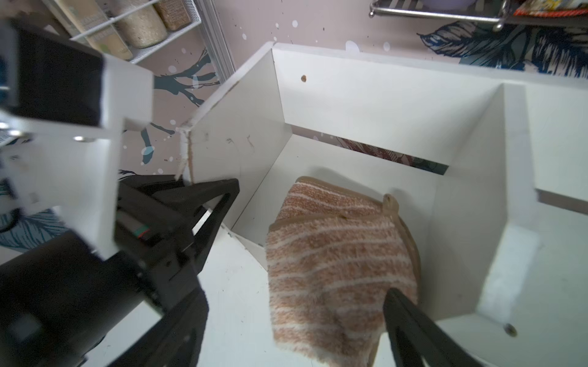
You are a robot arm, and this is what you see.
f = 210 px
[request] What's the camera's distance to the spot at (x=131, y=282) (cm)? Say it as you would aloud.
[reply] eleven centimetres
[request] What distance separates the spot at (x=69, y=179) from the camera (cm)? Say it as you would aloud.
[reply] nine centimetres
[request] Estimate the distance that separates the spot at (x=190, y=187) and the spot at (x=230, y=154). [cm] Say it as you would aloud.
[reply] five centimetres
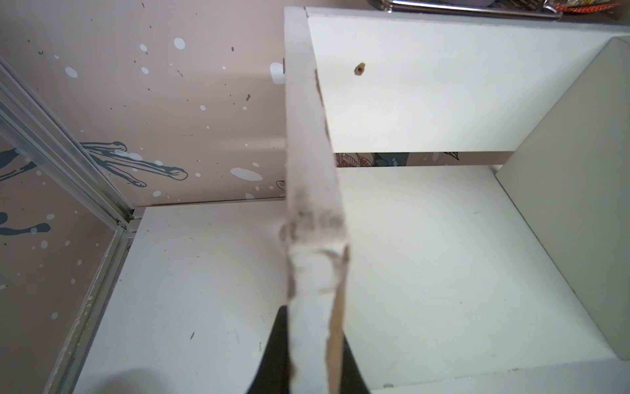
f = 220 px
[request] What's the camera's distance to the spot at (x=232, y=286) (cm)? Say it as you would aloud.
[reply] thirty-seven centimetres
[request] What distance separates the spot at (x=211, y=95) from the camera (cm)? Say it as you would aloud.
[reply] thirty-four centimetres
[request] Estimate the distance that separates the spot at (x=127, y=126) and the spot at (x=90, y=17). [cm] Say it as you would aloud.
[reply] fourteen centimetres
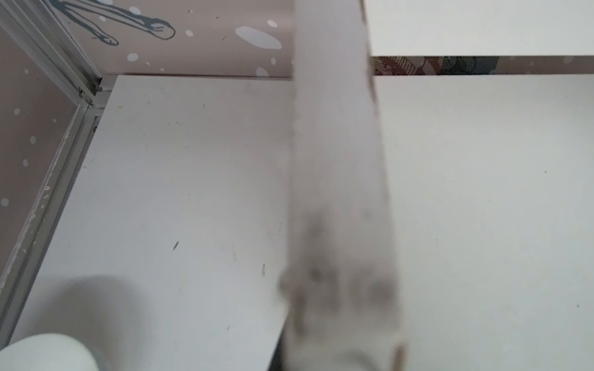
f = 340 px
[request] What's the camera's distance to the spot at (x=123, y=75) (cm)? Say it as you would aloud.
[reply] fifty-four centimetres
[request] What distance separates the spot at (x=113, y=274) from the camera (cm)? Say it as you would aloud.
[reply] forty-one centimetres
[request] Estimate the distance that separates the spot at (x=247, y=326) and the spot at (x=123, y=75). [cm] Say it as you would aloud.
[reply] forty centimetres
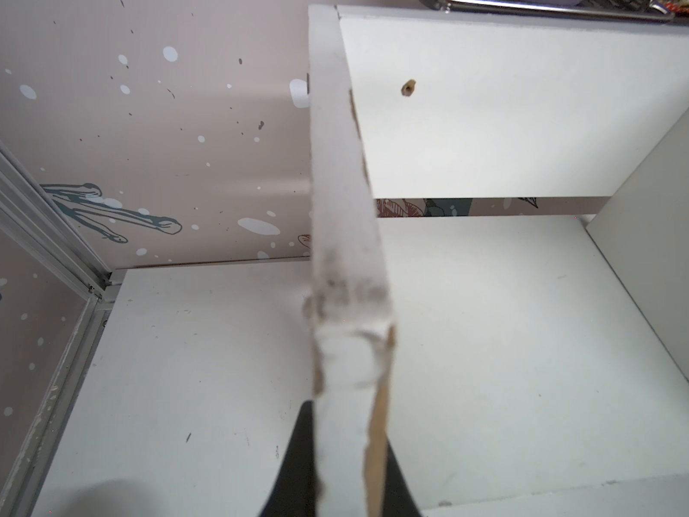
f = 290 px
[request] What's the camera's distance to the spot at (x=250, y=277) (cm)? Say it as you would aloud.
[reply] forty-six centimetres
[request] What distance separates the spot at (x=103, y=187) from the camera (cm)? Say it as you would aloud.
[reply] thirty-eight centimetres
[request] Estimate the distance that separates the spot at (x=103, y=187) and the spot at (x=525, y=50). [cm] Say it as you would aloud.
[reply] forty-seven centimetres
